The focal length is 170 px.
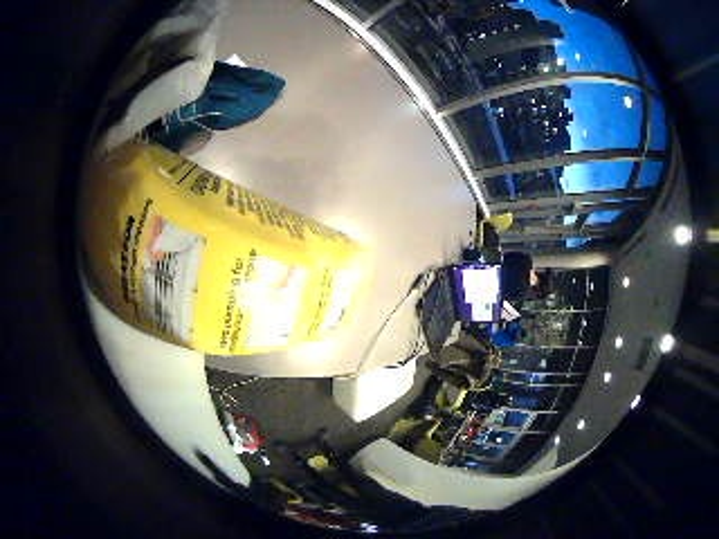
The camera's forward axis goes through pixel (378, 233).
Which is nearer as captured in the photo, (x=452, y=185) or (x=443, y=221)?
(x=443, y=221)

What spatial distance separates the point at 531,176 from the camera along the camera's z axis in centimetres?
248.5

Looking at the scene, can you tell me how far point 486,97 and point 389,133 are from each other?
1.705m

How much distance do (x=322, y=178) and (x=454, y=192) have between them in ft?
2.539

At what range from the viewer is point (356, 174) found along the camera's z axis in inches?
16.02

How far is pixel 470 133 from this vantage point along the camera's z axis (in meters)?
2.133

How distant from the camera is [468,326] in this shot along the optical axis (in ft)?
4.655

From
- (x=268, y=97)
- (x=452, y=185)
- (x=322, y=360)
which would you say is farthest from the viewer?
(x=452, y=185)

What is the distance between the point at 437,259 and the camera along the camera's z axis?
2.197 ft

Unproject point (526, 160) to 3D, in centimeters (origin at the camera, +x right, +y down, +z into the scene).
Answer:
(225.7, -100.5, 202.4)

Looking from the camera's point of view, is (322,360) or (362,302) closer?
(322,360)

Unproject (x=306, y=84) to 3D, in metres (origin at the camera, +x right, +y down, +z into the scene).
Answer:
(-0.182, -0.339, 0.310)

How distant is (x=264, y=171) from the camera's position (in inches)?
10.01

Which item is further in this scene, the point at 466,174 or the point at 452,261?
the point at 466,174

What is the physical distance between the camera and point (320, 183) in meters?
0.336

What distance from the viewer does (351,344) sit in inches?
13.72

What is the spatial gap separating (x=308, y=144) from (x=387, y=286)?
1.312ft

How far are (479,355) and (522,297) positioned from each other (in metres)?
0.646

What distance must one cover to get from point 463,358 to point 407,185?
1576 millimetres

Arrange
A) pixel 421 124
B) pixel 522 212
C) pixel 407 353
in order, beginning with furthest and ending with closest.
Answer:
pixel 522 212 → pixel 421 124 → pixel 407 353

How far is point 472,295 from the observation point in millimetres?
684

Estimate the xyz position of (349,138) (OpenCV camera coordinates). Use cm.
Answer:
(-8.3, -22.0, 39.9)

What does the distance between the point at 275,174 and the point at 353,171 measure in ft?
0.612
